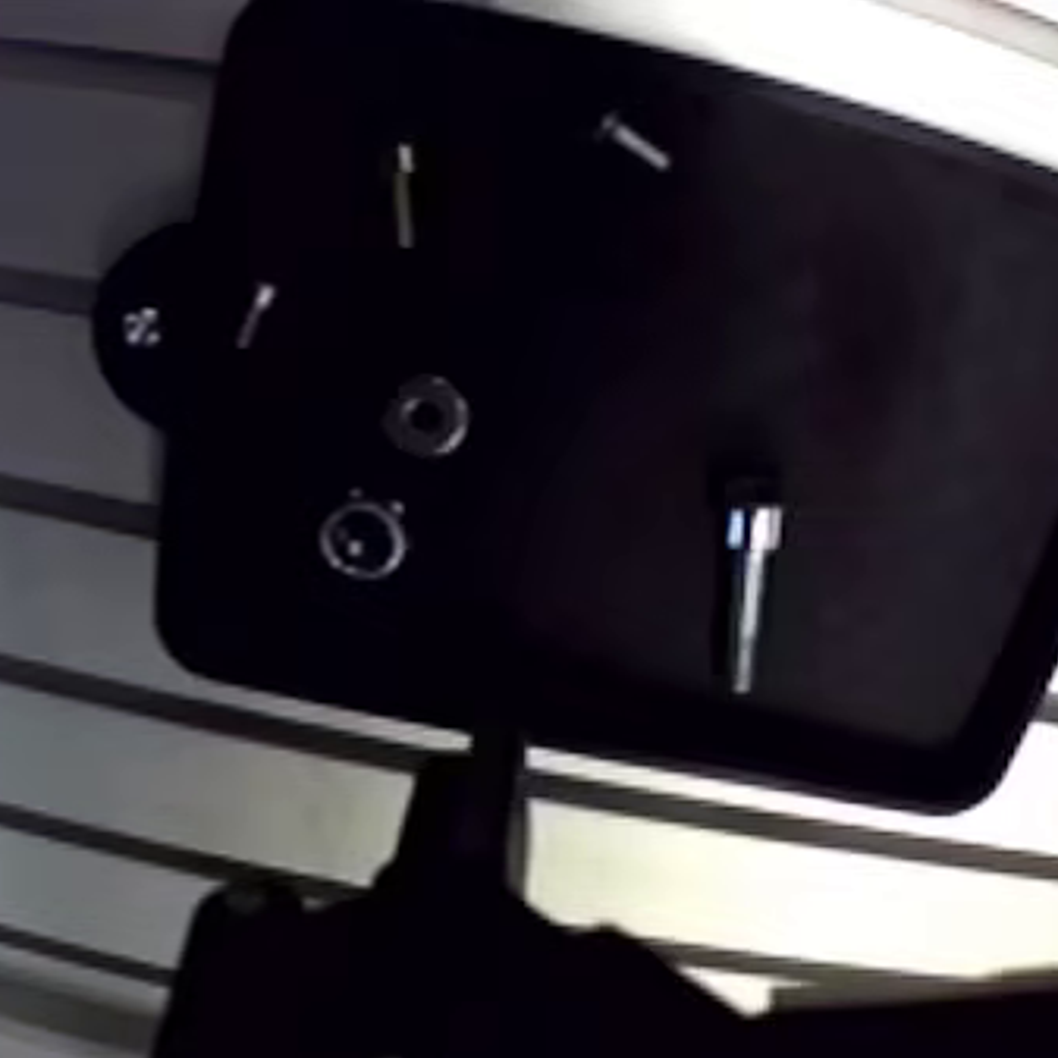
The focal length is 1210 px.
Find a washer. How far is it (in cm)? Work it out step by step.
Location: (431, 409)
Opposite edges: (391, 399), (467, 436)
Apparent size = √((467 - 391)² + (436 - 399)²) = 85 px
Real size ≈ 1.8 cm
Distance = focal length × real size / apparent size = 1210 × 1.8 / 85 = 25.6 cm
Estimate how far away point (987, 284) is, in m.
0.234
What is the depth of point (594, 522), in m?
0.258
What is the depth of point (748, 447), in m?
0.250
